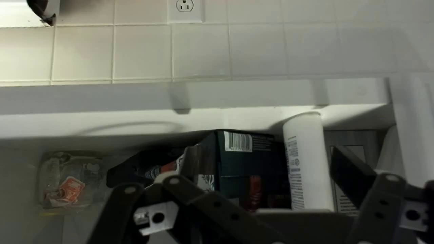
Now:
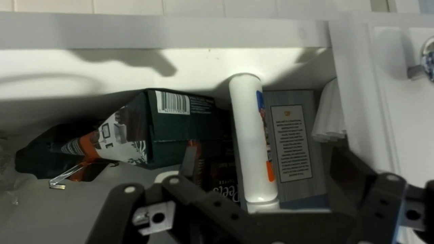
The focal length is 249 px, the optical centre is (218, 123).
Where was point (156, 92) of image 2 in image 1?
[225, 133]
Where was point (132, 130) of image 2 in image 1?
[203, 165]
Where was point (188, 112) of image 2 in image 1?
[250, 150]
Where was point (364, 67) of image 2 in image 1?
[425, 125]
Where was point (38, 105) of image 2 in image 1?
[132, 139]
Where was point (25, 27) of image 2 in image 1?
[140, 94]
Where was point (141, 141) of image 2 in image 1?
[211, 175]
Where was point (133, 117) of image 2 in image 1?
[204, 154]
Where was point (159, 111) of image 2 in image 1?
[226, 149]
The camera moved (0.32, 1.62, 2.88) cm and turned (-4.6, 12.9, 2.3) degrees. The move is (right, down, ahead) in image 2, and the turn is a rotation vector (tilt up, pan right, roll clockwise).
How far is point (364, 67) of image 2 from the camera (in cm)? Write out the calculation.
Match in image 1: (425, 125)
Lens distortion: small
Without the rotation = (425, 125) rotated by (4.6, -12.9, -2.3) degrees = (344, 100)
Disparity in y = 100 - 67 = 33 px
Pixels from centre = 100 - 123 = -23 px
Depth = (focal length * move down - pixels from centre * move ahead) / disparity = (249 * 1.62 - (-23) * 2.88) / 33 = (403.38 - (-66.24)) / 33 = 469.62 / 33 = 14.2 cm
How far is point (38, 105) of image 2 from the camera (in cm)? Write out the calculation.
Match in image 1: (132, 139)
Lens distortion: small
Without the rotation = (132, 139) rotated by (4.6, -12.9, -2.3) degrees = (63, 125)
Disparity in x = 63 - 38 = 25 px
Pixels from centre = 63 - 218 = -155 px
Depth = (focal length * move right - pixels from centre * move ahead) / disparity = (249 * 0.32 - (-155) * 2.88) / 25 = (79.68 - (-446.4)) / 25 = 526.08 / 25 = 21.0 cm
